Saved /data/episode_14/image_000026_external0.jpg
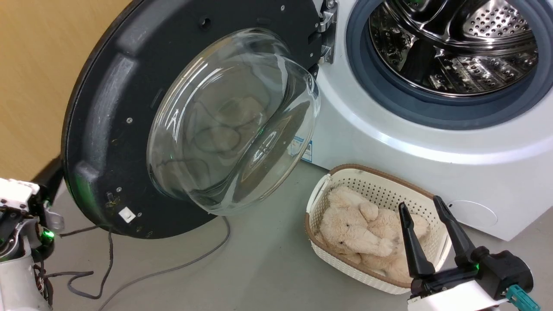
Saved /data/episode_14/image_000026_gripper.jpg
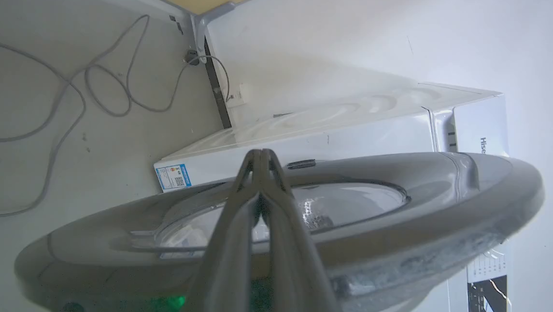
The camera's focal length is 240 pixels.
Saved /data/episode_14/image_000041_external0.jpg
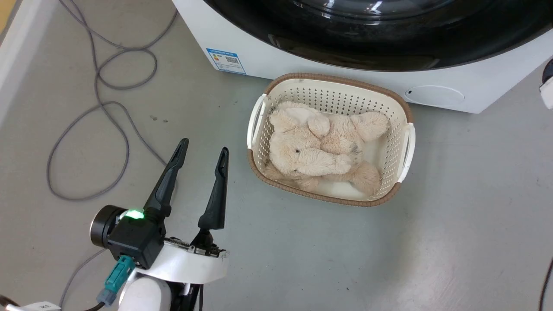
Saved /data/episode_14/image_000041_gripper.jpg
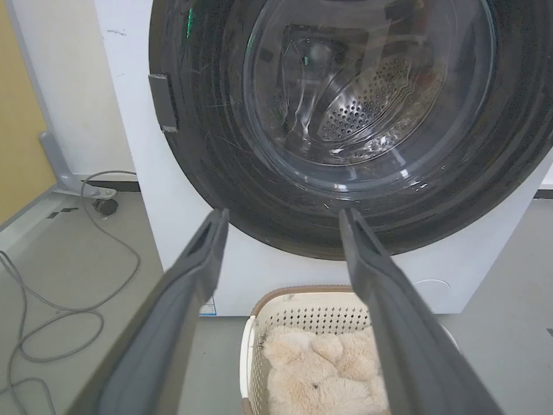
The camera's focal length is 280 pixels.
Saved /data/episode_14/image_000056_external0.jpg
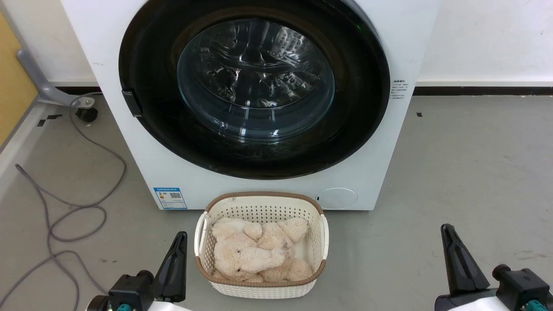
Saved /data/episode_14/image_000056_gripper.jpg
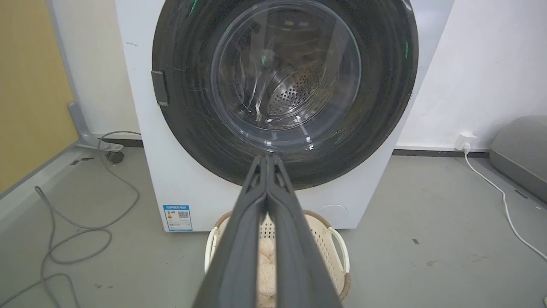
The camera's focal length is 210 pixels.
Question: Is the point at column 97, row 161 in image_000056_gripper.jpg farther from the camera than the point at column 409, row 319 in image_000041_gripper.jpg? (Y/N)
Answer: Y

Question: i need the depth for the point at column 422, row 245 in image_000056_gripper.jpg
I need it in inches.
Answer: around 27.9 in

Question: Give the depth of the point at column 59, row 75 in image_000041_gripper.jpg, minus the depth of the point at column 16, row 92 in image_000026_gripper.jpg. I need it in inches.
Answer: 16.3 in

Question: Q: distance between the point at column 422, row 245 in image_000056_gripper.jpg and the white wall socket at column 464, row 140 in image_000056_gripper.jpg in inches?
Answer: around 33.8 in

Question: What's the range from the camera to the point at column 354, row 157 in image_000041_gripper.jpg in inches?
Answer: around 17.4 in

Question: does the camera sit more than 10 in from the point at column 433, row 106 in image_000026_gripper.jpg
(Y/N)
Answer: Y

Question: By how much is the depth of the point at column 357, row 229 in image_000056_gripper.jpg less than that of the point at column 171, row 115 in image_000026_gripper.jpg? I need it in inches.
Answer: 4.6 in

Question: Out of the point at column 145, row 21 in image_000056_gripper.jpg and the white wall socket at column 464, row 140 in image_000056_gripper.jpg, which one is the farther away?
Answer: the white wall socket at column 464, row 140 in image_000056_gripper.jpg

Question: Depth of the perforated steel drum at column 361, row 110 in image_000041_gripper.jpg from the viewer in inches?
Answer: around 15.9 in

